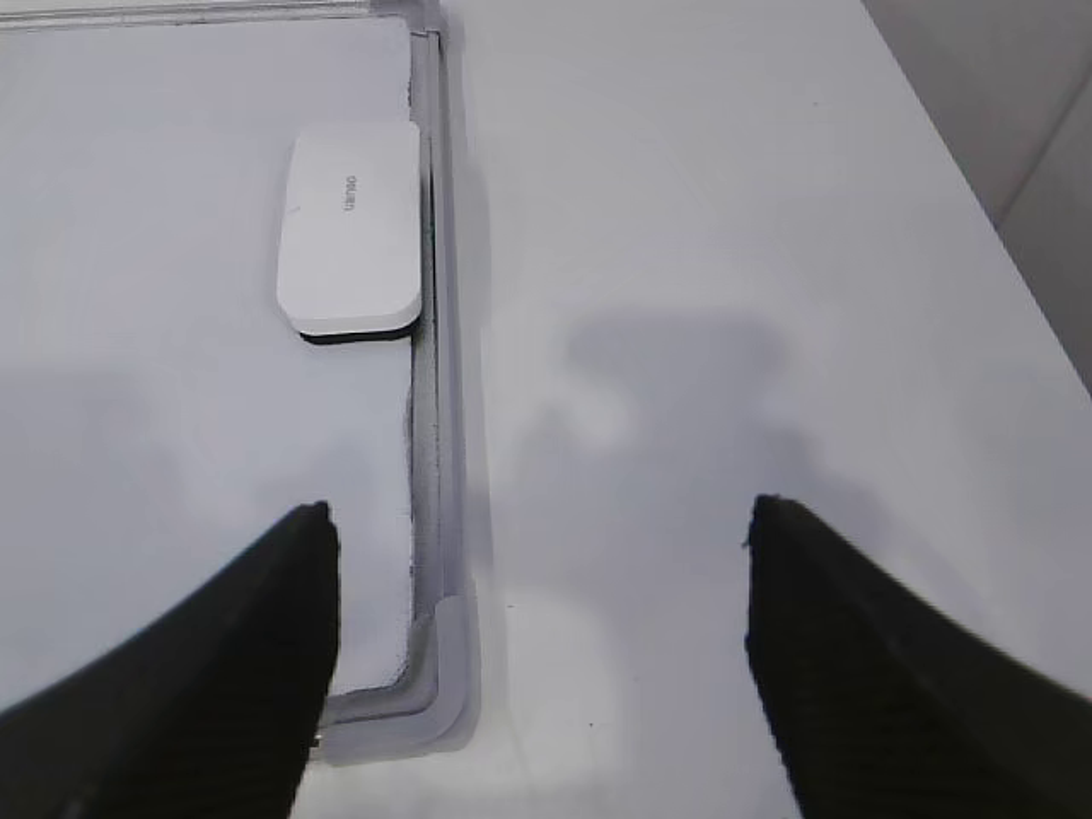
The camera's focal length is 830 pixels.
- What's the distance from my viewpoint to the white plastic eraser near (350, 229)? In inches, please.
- About 14.5 in.
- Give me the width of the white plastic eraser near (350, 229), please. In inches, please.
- About 2.4 in.
